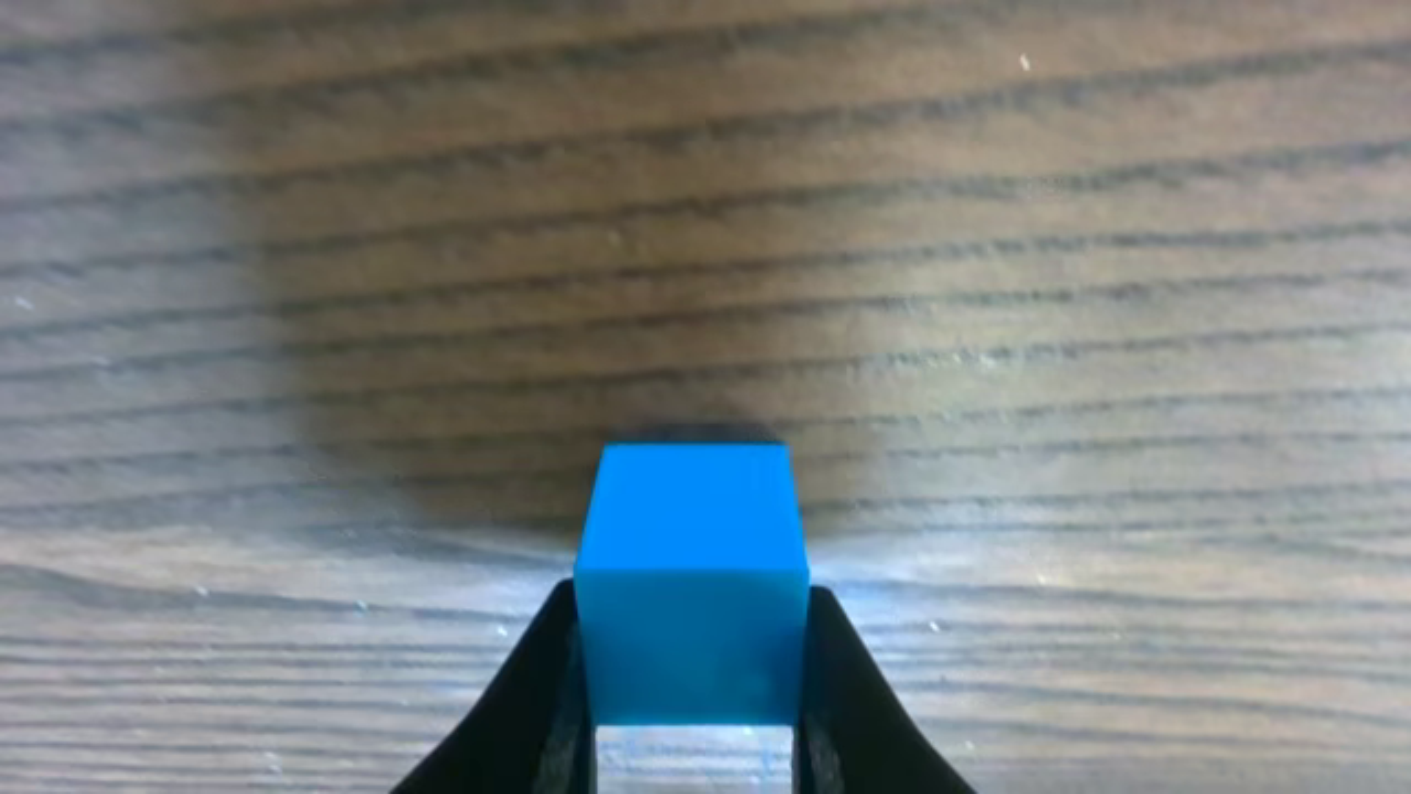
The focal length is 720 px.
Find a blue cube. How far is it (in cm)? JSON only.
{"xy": [693, 563], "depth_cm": 7.7}
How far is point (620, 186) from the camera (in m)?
0.087
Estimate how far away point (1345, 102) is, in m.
0.085
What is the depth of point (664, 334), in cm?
9.5
